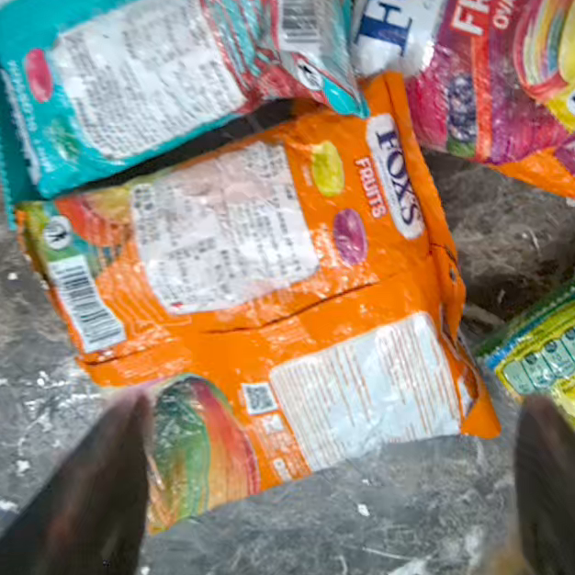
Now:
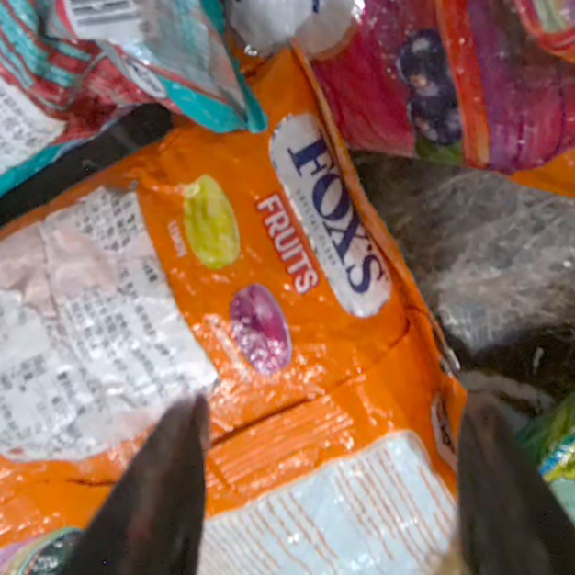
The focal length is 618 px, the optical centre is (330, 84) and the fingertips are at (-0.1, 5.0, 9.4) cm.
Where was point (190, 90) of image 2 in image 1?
[337, 87]
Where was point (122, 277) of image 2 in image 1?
[271, 194]
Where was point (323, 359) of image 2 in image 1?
[383, 260]
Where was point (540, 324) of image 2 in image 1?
[504, 274]
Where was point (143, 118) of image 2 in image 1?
[269, 110]
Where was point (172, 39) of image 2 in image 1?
[330, 58]
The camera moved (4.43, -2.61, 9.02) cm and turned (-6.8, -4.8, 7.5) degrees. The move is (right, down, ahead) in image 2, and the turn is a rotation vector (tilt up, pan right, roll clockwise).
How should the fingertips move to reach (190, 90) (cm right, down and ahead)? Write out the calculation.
Same point in image 1: (337, 87)
Lens distortion: small
Without the rotation = (337, 87) rotated by (6.8, 4.8, -7.5) degrees = (385, 9)
Parallax in x = 385 - 190 = 195 px
Pixels from centre = 385 - 330 = 55 px
Depth = (focal length · move right - pixels from centre · move ahead) / parallax = (618 · 4.43 - 55 · 9.02) / 195 = (2737.74 - 496.1) / 195 = 2241.64 / 195 = 11.5 cm
Right of the camera = (x - centre x) · depth / focal length = (190 - 330) · 11.5 / 618 = -2.6 cm
Down from the camera = (y - centre y) · depth / focal length = (90 - 84) · 11.5 / 618 = 0.1 cm
Offset = (right, down, depth) - fingertips = (-2.6, 0.1, 11.5) - (-0.1, 5.0, 9.4) = (-2.5, -4.9, 2.1) cm
Would the fingertips close on that exact spot? no
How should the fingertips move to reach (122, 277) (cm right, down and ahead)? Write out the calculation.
Same point in image 1: (271, 194)
Lens distortion: small
Without the rotation = (271, 194) rotated by (6.8, 4.8, -7.5) degrees = (333, 123)
Parallax in x = 333 - 122 = 211 px
Pixels from centre = 333 - 330 = 3 px
Depth = (focal length · move right - pixels from centre · move ahead) / parallax = (618 · 4.43 - 3 · 9.02) / 211 = (2737.74 - 27.06) / 211 = 2710.68 / 211 = 12.8 cm
Right of the camera ≈ -4.3 cm
Down from the camera ≈ 3.8 cm
Offset = (right, down, depth) - fingertips = (-4.3, 3.8, 12.8) - (-0.1, 5.0, 9.4) = (-4.2, -1.2, 3.4) cm
Would the fingertips close on that exact spot? no
